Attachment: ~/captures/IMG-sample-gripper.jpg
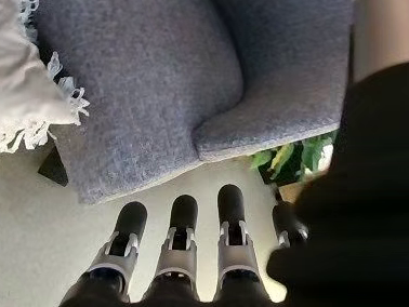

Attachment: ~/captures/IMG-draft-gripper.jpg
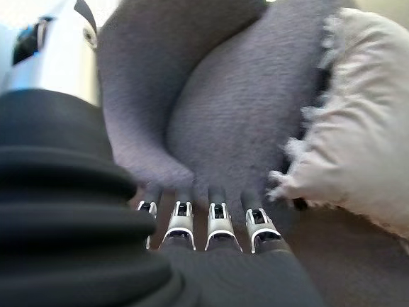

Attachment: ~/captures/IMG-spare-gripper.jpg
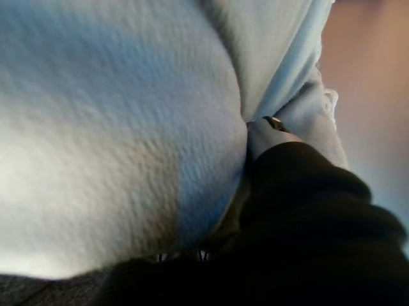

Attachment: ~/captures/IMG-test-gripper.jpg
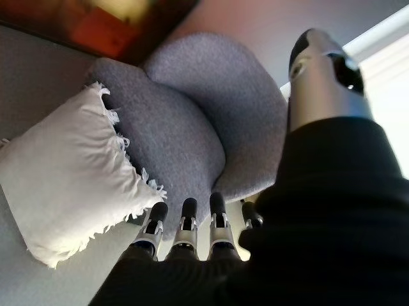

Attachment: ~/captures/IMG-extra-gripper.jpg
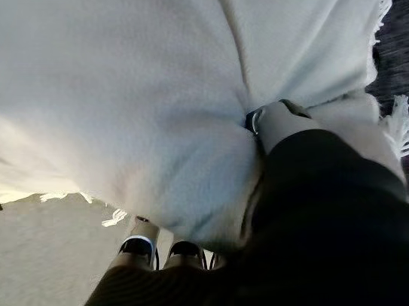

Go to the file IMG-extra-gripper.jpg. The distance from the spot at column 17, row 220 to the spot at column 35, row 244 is 1.4 in.
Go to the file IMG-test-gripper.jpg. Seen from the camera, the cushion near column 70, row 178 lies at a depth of 18.0 in.
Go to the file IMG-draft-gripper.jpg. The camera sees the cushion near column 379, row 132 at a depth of 13.5 in.
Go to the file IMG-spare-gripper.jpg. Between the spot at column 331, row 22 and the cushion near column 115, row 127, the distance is 28.4 in.
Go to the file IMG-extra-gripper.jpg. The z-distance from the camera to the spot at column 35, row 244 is 11.1 in.
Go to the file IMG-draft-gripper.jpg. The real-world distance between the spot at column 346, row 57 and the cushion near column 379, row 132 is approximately 5.9 in.
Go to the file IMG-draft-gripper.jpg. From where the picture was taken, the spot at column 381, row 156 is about 13.4 in away.
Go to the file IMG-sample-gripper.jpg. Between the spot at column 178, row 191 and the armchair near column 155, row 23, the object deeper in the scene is the spot at column 178, row 191.
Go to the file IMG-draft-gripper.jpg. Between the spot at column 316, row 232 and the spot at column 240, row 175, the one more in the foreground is the spot at column 240, row 175.
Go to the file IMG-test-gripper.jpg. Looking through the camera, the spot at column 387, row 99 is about 49.3 in away.
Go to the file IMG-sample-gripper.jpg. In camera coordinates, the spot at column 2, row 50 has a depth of 16.2 in.
